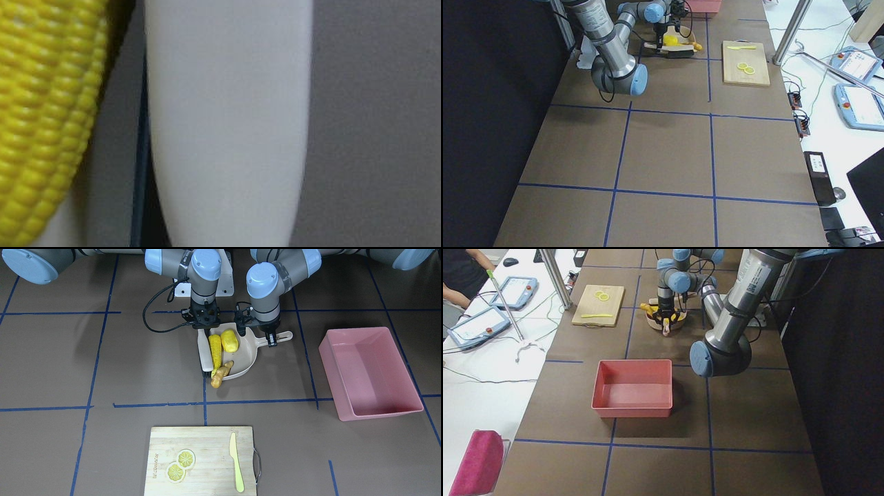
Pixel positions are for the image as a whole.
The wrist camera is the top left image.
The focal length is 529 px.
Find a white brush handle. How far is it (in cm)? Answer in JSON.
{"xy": [229, 89], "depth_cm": 12.0}
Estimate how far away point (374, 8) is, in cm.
19.2
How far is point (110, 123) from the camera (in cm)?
19.0
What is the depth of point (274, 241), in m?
0.125
